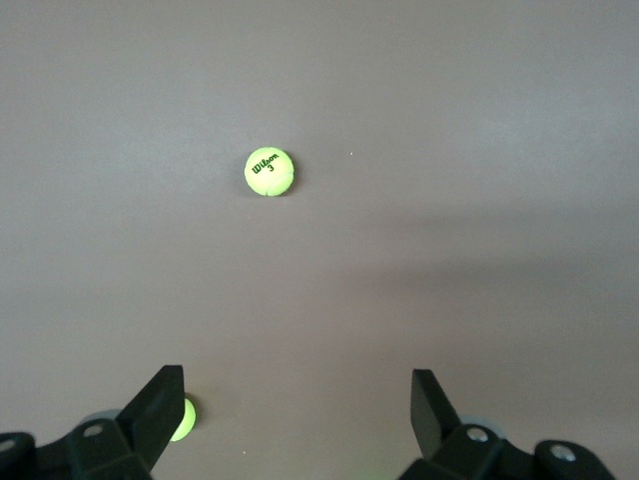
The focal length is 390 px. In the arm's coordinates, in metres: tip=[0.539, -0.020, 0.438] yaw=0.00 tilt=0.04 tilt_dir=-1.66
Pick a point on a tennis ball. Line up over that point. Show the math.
Tennis ball: at (270, 169)
Spot straight below the gripper: (317, 248)
Error right in the picture ≈ -0.061 m
Error up in the picture ≈ 0.119 m
Picture right, in the arm's axes = (cos(yaw), sin(yaw)) = (cos(0.00), sin(0.00)) = (1.000, 0.000)
Picture up, in the arm's axes = (-sin(yaw), cos(yaw)) = (0.000, 1.000)
Move = error right × picture right + error up × picture up = -0.061 × (1.000, 0.000) + 0.119 × (0.000, 1.000) = (-0.061, 0.119) m
Goal = tip + move = (0.539, -0.020) + (-0.061, 0.119) = (0.478, 0.099) m
Distance to move = √((-0.061)² + 0.119²) = 0.134 m
Lined up before the move (within 0.02 m)? 0.134 ≥ 0.02, so no
